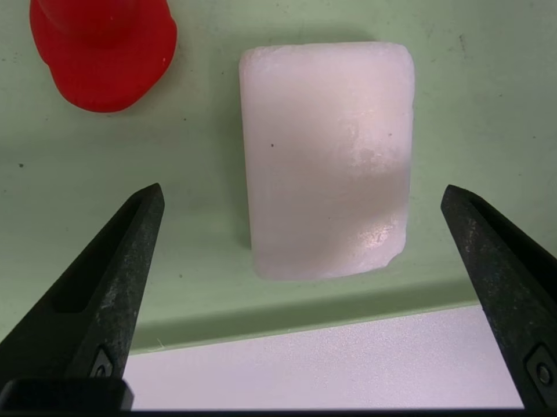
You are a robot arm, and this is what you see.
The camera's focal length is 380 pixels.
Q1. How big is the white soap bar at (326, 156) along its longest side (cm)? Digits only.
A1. 8.4

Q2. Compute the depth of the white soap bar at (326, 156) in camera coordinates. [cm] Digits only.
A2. 12.9

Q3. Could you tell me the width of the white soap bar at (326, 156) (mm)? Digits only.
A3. 59

